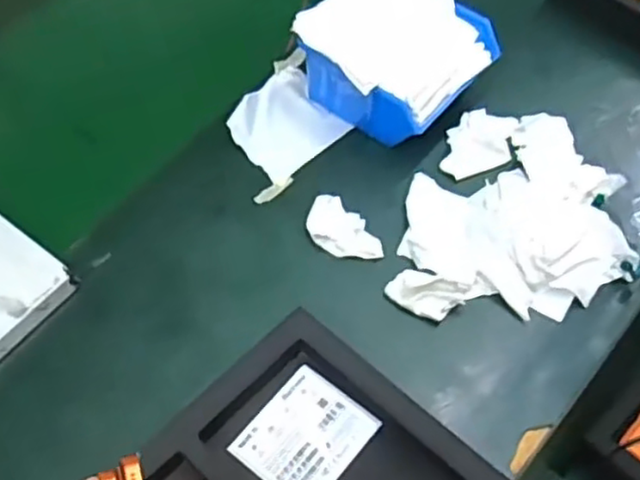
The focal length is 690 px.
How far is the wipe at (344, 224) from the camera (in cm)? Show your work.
Opposite edges: (314, 200), (381, 258)
Real span ≈ 7.3 cm
Span in pixels = √((381 - 314)² + (258 - 200)²) = 89 px
Depth = focal length × real span / span in pixels = 690 × 7.3 / 89 = 56.6 cm
